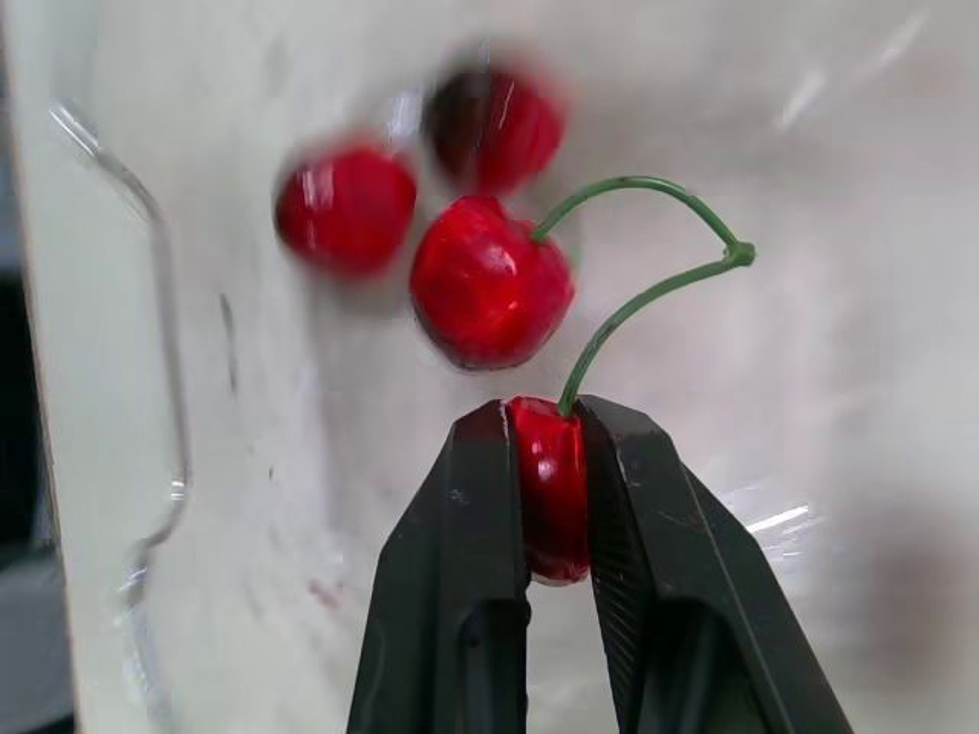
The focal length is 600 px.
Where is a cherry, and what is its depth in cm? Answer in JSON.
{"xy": [344, 207], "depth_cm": 13.1}
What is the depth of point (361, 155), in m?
0.133
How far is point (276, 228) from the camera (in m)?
0.141
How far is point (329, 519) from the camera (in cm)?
15.7
